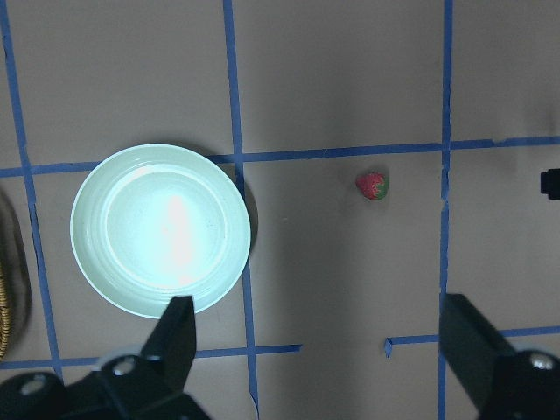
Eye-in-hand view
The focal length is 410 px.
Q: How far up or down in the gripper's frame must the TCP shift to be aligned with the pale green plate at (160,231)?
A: 51 mm down.
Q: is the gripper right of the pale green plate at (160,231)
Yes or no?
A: Yes.
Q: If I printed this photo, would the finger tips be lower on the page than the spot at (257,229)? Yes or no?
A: Yes.
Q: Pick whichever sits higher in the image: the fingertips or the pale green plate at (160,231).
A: The pale green plate at (160,231).
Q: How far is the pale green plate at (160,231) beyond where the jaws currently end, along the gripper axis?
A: 301 mm.
